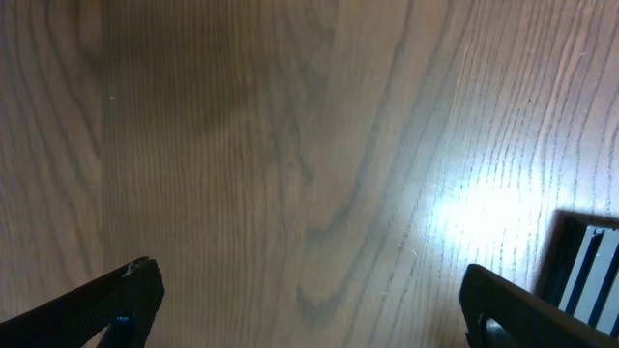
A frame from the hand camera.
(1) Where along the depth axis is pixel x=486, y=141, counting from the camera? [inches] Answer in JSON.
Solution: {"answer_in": 9.5}
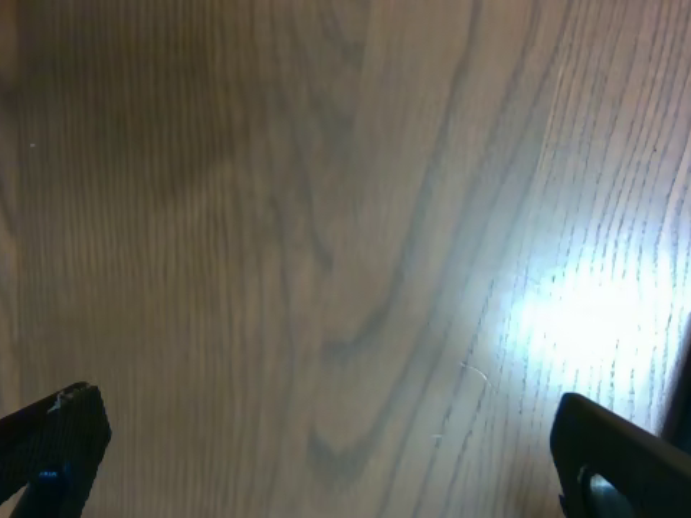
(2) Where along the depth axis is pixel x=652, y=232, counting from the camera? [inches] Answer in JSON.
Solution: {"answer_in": 9.8}
